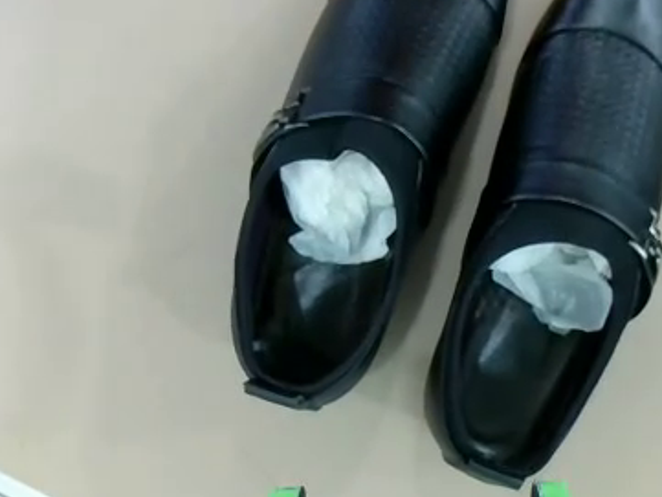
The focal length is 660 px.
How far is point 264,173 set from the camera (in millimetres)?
273

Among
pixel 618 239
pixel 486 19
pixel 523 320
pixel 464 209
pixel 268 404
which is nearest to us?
pixel 618 239

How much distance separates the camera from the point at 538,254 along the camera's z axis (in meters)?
0.24

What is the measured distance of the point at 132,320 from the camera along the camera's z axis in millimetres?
373

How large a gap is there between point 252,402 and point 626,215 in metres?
0.23

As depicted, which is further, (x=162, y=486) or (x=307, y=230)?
(x=162, y=486)

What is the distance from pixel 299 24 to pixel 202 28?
5.5cm

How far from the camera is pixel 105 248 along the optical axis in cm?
37.3

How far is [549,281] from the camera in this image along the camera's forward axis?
9.99 inches

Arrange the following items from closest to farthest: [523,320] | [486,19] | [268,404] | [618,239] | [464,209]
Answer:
[618,239] → [523,320] → [486,19] → [464,209] → [268,404]

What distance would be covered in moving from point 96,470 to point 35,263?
13.4cm

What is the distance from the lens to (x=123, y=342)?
1.231 ft

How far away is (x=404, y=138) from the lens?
254 millimetres

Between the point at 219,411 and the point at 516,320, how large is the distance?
0.19m

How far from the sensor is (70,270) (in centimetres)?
37.8

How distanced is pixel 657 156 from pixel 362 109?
0.13 meters

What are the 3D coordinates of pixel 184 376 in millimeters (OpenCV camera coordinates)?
(-85, 72, 370)

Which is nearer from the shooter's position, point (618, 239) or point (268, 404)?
point (618, 239)

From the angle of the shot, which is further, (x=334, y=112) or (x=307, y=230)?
(x=307, y=230)

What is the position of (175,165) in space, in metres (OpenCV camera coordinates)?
(-0.087, -0.047, 0.362)

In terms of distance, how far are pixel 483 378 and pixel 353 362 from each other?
5.4 cm

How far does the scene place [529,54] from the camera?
30.1 cm

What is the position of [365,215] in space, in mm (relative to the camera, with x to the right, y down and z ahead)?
(14, -14, 276)
